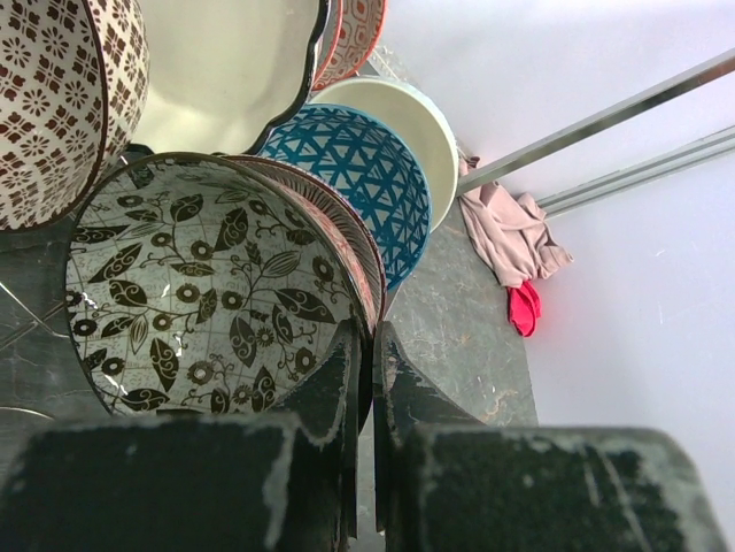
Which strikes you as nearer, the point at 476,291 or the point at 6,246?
the point at 6,246

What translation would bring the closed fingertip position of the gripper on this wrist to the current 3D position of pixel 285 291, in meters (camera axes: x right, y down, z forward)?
(-0.033, -0.013, 0.030)

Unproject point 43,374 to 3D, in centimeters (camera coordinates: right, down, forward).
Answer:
(-14.4, 4.3, 19.3)

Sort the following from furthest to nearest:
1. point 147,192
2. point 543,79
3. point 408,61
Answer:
point 543,79, point 408,61, point 147,192

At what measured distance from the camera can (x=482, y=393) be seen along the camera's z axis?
0.59m

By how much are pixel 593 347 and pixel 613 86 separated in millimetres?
427

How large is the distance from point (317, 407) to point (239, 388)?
11.3 centimetres

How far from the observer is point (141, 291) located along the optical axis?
174 mm

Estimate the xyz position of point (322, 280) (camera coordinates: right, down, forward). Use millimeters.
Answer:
(-20, 2, 169)

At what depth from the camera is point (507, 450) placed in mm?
33

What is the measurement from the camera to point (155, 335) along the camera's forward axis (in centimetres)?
17.9

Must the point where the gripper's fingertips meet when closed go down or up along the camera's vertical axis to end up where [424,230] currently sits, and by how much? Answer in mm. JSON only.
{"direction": "up", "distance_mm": 46}

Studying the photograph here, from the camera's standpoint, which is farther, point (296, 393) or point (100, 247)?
point (100, 247)

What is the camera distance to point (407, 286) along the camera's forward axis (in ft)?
1.64

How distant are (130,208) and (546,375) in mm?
790

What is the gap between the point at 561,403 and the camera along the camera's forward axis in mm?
774

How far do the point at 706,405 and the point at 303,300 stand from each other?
2.392 feet

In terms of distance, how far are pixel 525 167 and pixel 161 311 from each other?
30.73 inches

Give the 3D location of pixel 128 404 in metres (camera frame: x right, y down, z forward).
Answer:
(-0.094, 0.049, 0.169)

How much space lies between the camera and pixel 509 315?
2.584 feet

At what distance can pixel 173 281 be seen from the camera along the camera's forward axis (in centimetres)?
17.9

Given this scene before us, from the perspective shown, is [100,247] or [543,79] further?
[543,79]

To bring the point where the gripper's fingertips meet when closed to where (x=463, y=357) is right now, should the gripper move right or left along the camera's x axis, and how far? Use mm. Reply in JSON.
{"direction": "right", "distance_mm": 115}

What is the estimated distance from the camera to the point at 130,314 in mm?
174

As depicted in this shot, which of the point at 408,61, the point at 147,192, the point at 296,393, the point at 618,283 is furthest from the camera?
the point at 618,283

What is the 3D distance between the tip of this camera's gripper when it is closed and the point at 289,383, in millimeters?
50

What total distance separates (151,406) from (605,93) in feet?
2.48
